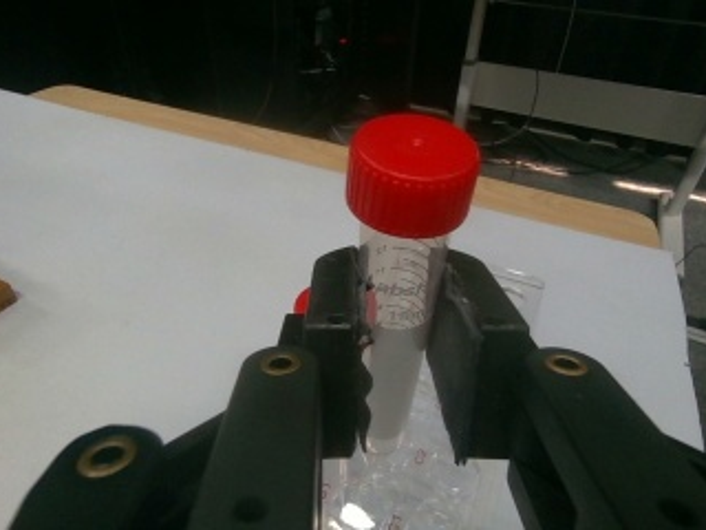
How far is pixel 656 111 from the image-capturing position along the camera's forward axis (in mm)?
1455

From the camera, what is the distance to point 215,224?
0.392m

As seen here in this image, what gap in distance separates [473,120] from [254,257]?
2.021 metres

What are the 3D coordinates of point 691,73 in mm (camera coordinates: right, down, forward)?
(1202, -678, 1702)

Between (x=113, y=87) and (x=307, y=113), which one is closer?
(x=113, y=87)

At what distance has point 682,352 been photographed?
0.300 meters

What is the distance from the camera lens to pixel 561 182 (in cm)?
176.5

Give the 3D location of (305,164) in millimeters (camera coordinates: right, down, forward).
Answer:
(-52, -109, 522)

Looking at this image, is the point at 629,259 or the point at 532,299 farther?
the point at 629,259

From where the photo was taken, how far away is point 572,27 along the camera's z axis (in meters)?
1.734

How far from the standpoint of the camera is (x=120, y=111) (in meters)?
0.618

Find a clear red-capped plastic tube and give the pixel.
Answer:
(402, 274)

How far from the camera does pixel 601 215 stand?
1.514 feet

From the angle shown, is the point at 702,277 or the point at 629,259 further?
the point at 702,277

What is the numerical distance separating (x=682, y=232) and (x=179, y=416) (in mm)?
1723

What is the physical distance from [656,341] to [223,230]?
317 mm

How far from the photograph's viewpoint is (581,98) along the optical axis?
1.524 metres

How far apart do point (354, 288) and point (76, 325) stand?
0.925 ft
